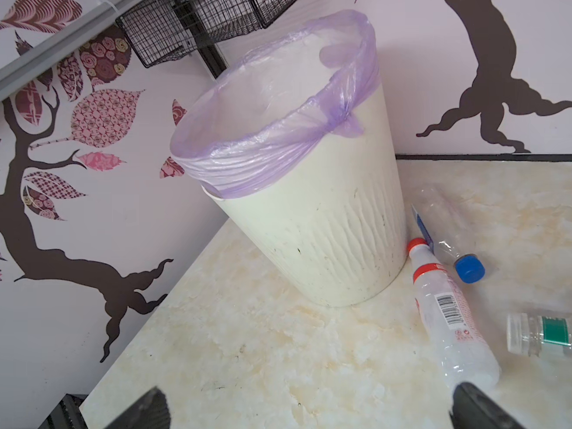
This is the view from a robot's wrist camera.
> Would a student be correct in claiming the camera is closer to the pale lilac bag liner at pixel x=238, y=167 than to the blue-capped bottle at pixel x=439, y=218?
yes
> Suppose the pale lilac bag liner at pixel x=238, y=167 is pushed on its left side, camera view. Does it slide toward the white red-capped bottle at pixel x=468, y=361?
yes
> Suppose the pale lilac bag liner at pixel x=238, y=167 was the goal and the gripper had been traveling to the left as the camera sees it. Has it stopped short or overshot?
stopped short
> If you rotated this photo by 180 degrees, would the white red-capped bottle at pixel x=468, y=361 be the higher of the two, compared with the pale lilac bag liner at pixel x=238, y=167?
yes
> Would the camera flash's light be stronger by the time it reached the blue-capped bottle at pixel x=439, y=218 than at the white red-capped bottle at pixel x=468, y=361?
no
